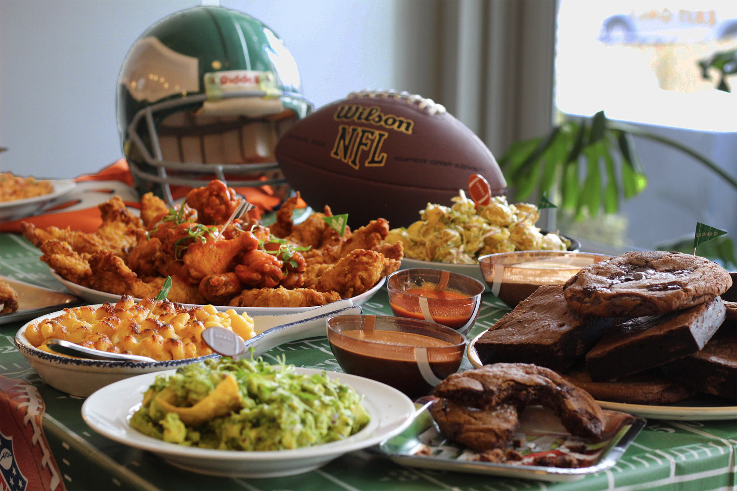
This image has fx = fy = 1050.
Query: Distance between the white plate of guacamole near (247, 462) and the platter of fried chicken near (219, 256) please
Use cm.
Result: Roughly 38.5 centimetres in a straight line.
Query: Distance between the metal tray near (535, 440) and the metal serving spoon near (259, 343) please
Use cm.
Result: Roughly 27.5 centimetres in a straight line.
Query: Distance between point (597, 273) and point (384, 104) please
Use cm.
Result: Roughly 66.2 centimetres in a straight line.
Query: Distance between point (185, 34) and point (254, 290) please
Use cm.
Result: Roughly 67.9 centimetres in a straight line.
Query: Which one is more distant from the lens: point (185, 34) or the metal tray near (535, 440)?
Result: point (185, 34)
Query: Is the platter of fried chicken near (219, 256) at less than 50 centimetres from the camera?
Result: no
